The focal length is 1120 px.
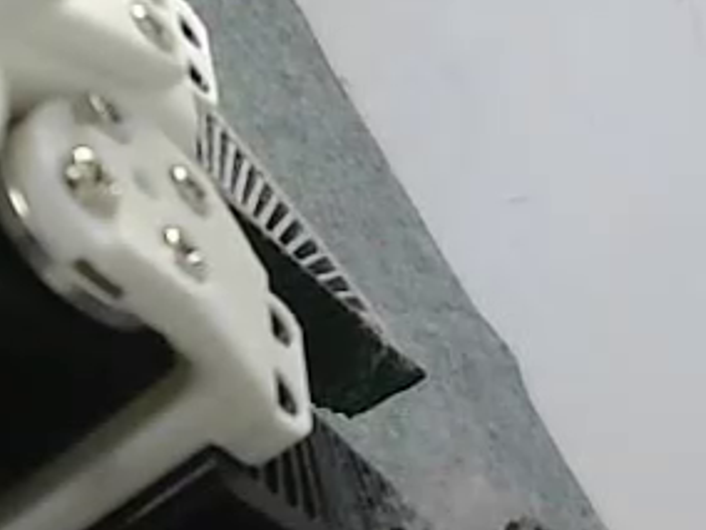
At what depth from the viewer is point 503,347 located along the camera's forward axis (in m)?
0.531

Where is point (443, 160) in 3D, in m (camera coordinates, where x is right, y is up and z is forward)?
(0.049, 0.056, 0.604)

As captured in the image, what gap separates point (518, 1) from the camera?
0.585 meters

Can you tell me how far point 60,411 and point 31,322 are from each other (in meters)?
0.011

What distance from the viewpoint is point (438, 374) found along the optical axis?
468 mm

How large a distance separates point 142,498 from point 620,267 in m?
0.444

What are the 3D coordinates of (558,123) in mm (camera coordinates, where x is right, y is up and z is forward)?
(103, 71, 561)

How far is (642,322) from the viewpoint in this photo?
519mm

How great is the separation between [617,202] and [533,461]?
13.8 centimetres

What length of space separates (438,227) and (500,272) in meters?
0.048

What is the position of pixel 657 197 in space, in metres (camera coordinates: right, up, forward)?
(0.143, 0.032, 0.521)

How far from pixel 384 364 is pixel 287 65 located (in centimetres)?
40.4

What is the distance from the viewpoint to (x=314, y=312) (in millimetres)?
167

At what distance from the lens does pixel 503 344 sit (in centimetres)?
53.3

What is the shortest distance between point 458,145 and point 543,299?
3.93 inches

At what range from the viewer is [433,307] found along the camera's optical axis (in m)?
0.503

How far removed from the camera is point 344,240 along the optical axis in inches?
19.09

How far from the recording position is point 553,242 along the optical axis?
556mm
